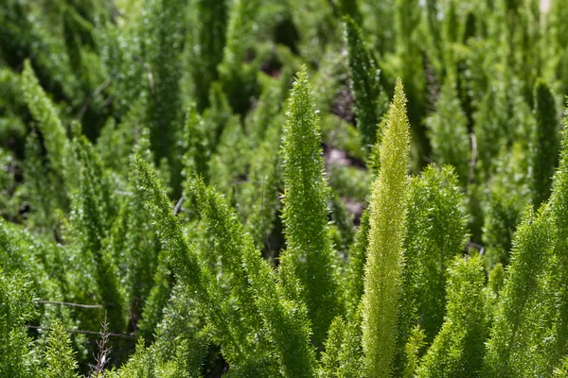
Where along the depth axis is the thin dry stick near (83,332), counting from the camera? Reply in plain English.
The camera is separated from the thin dry stick near (83,332) by 1.30m.
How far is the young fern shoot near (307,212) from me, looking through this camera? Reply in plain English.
The estimated depth of the young fern shoot near (307,212) from the camera is 1.27m.
